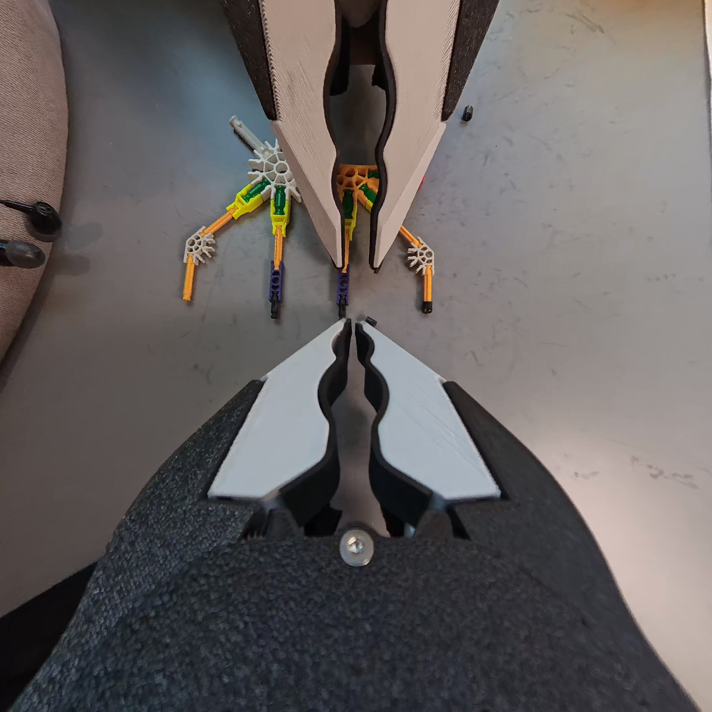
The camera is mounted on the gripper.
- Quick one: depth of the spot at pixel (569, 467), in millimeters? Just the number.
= 156
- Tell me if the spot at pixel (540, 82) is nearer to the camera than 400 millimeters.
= Yes.
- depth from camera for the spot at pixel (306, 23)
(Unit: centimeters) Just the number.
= 9.9
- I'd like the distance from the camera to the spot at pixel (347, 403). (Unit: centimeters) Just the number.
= 15.8
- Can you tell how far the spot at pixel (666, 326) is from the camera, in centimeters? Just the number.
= 16.7
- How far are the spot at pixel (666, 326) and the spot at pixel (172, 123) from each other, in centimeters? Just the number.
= 30.5
